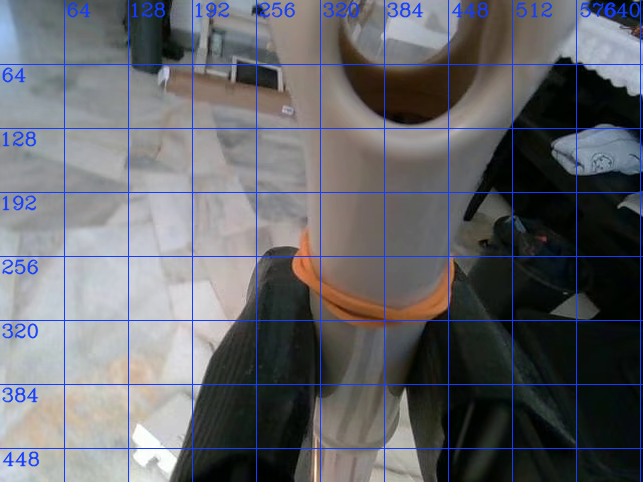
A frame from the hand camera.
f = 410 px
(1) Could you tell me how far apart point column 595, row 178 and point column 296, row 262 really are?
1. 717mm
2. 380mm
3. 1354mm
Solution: 3. 1354mm
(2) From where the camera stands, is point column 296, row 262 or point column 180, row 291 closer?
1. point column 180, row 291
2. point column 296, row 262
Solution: 2. point column 296, row 262
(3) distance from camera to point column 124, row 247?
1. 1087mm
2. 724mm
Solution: 1. 1087mm
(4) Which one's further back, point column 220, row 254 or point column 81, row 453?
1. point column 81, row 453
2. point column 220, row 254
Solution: 2. point column 220, row 254
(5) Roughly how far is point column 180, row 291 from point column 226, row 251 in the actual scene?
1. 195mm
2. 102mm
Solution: 1. 195mm
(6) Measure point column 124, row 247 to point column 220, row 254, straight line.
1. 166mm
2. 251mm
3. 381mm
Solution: 2. 251mm
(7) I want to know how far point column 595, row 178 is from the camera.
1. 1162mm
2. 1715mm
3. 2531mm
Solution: 1. 1162mm
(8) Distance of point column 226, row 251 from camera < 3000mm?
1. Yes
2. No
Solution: 1. Yes
